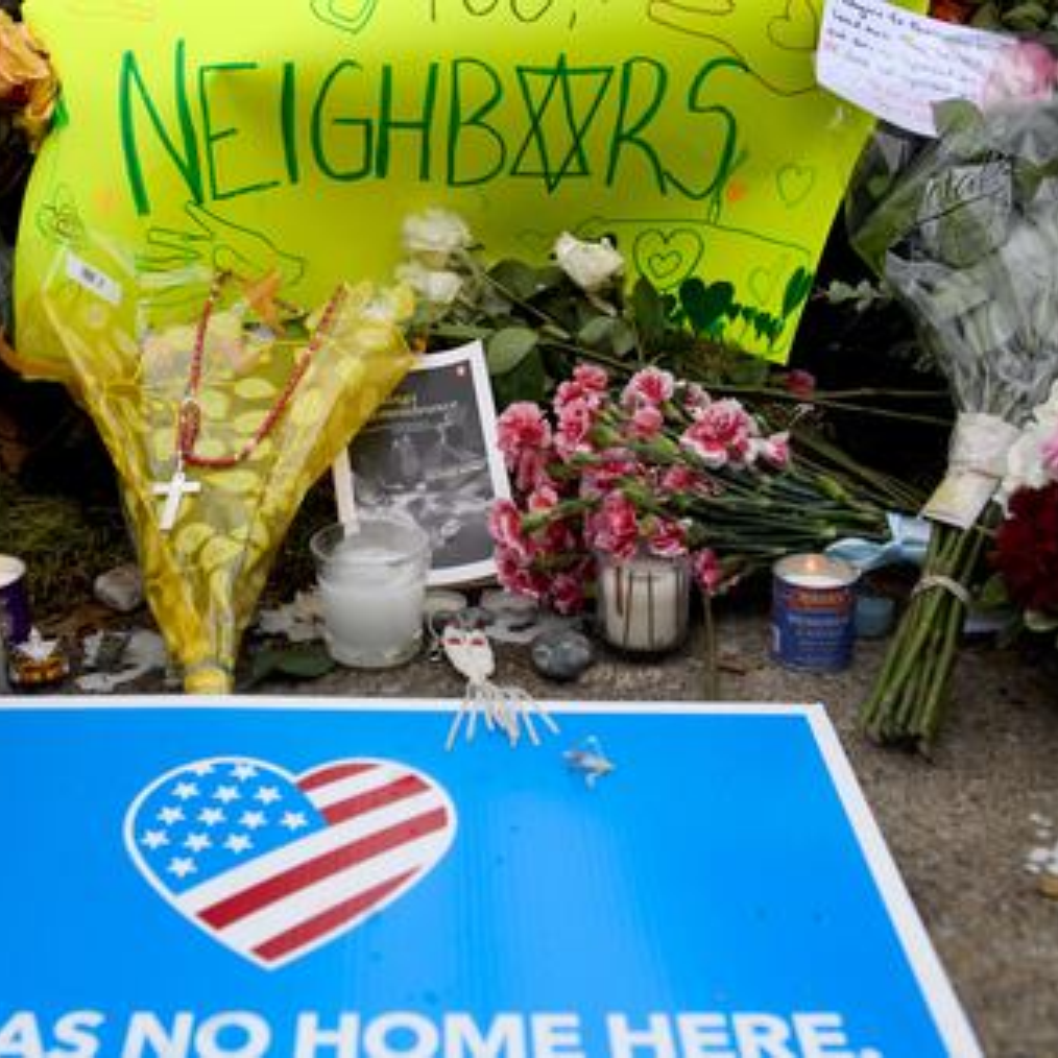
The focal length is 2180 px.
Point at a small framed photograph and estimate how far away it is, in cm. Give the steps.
Position in the image: (433, 461)
Opposite edges: (430, 355), (439, 583)
Size in pixels = √((439 − 430)² + (583 − 355)²) = 228 px
True size ≈ 15.8 cm
Distance from the camera = focal length × true size / size in pixels = 2180 × 15.8 / 228 = 151.1 cm
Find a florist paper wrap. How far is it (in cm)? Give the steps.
Position in the image: (233, 411)
Opposite edges: (201, 693), (230, 289)
Size in pixels = √((230 − 201)² + (693 − 289)²) = 405 px
True size ≈ 27.2 cm
Distance from the camera = focal length × true size / size in pixels = 2180 × 27.2 / 405 = 146.4 cm
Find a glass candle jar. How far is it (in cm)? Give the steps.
Position in the image: (374, 590)
Opposite edges: (370, 668), (374, 518)
Size in pixels = √((374 − 370)² + (668 − 518)²) = 150 px
True size ≈ 9.6 cm
Distance from the camera = focal length × true size / size in pixels = 2180 × 9.6 / 150 = 139.5 cm
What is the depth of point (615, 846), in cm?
120.6
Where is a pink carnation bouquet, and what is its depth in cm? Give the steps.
Position in the image: (665, 486)
Opposite edges: (514, 486), (899, 499)
Size in pixels = √((899 − 514)² + (499 − 486)²) = 385 px
True size ≈ 25.2 cm
Distance from the camera = focal length × true size / size in pixels = 2180 × 25.2 / 385 = 142.7 cm
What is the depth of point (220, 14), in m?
1.573
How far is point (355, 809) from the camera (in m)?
1.231
